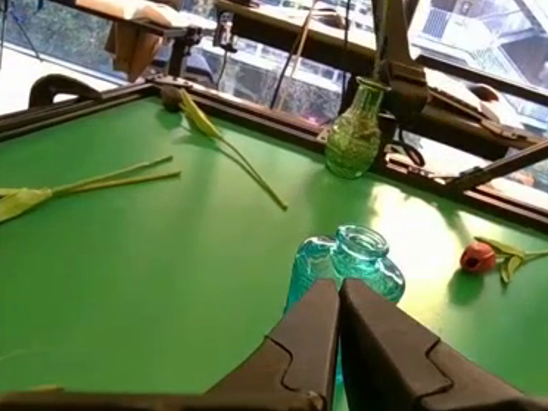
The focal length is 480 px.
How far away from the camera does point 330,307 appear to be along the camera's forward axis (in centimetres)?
8.7

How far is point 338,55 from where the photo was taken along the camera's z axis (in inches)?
40.71

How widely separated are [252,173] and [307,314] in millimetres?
513

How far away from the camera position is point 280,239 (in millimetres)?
461

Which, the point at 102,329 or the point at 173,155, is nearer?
the point at 102,329

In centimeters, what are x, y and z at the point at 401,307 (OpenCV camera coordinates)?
(11.2, 8.9, 41.1)

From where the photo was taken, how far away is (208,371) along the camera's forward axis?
0.289m

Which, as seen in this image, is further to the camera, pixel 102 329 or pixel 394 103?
pixel 394 103

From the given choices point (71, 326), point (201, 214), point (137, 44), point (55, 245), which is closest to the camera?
point (71, 326)

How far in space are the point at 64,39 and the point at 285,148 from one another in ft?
10.624

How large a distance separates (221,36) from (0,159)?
80.9 cm

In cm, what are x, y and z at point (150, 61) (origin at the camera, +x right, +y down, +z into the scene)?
(-63.7, -75.0, 252.9)

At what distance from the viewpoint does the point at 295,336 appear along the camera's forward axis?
7.5 cm

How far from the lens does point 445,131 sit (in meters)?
1.012

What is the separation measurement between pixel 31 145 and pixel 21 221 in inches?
6.04

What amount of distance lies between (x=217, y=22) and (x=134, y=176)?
0.771 m

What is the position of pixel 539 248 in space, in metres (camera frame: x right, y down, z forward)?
(0.363, 0.058, 0.633)

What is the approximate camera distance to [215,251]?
413 millimetres

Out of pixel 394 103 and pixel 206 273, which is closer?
pixel 206 273

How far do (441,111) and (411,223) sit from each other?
52.5 cm

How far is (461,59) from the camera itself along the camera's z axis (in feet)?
10.706

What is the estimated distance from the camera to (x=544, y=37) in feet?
10.195

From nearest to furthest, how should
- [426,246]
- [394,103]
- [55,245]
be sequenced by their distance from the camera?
[55,245] → [426,246] → [394,103]
